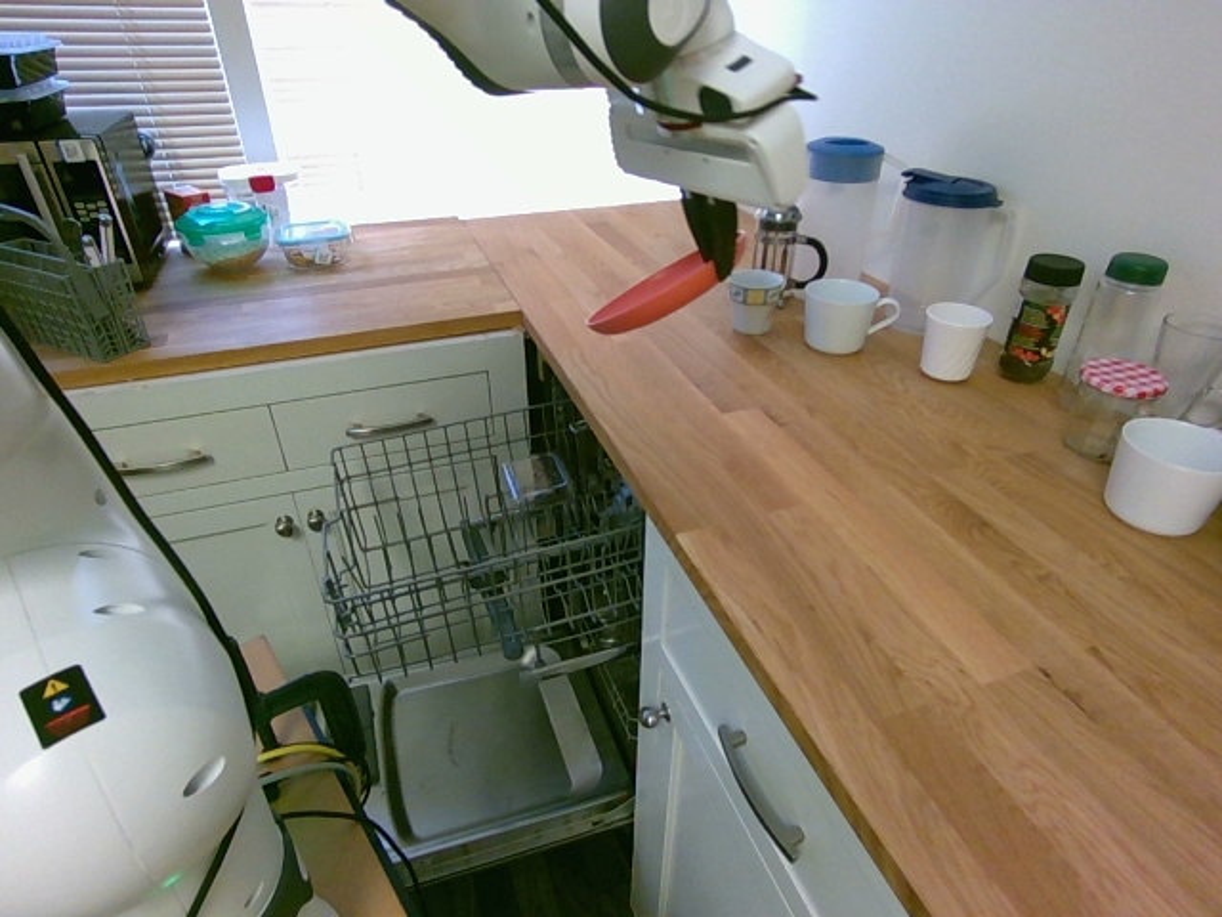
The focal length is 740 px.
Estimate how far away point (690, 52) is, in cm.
55.3
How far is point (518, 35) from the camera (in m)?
0.497
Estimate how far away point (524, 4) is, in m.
0.485
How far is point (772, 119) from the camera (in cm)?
56.1
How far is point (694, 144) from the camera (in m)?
0.627
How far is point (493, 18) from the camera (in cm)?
50.1
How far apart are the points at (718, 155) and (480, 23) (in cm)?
21.3
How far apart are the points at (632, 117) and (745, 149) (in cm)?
12.4
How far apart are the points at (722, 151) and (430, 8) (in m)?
0.248
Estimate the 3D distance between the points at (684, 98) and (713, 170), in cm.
7.3
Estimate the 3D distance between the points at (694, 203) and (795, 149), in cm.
12.4
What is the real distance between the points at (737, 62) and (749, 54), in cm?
1.5
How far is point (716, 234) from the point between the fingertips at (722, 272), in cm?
5.4
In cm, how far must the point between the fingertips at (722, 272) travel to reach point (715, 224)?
6.4
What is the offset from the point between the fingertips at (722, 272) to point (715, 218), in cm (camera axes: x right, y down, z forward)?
-1.6, -3.4, -5.9
